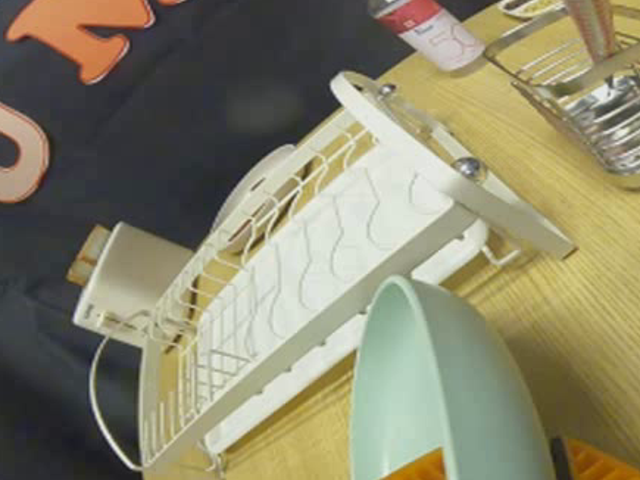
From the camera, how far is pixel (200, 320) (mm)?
The depth is 591 millimeters.
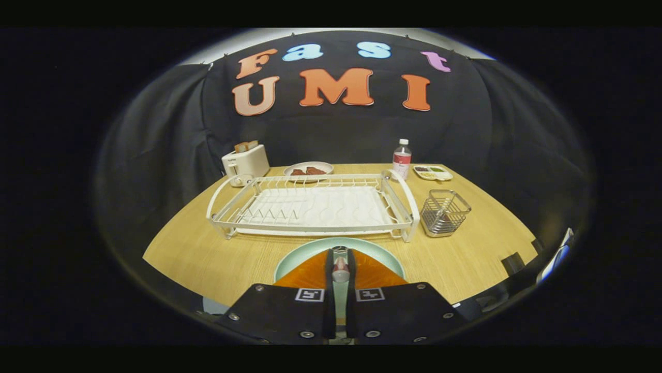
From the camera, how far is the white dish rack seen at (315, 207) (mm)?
The depth is 447 millimeters.
